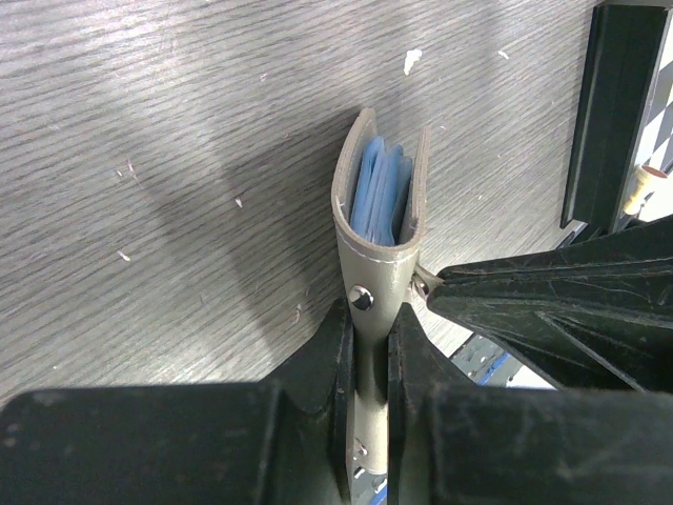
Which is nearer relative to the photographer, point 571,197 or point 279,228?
point 279,228

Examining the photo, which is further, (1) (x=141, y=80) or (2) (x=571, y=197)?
(2) (x=571, y=197)

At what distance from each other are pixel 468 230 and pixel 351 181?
0.435 feet

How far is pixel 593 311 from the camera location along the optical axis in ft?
0.41

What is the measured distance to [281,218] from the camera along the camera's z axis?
153 mm

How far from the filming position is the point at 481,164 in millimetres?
226

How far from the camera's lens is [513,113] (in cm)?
22.8

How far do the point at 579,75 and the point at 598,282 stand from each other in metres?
0.19

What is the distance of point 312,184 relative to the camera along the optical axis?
0.16m

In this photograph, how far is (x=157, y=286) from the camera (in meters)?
0.13

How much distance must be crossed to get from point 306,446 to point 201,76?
0.329 feet

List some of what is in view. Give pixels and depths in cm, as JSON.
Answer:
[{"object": "holder", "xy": [376, 258], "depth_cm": 9.9}]

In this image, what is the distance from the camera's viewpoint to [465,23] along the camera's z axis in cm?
17.7

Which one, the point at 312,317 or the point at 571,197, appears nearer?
the point at 312,317

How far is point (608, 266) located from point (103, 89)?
13.9cm

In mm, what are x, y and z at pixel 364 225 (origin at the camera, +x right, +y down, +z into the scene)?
(8, -7, 123)

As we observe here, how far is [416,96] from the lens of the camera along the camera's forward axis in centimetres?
17.4

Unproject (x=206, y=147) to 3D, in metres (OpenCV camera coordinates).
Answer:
(-0.035, -0.028, 0.126)
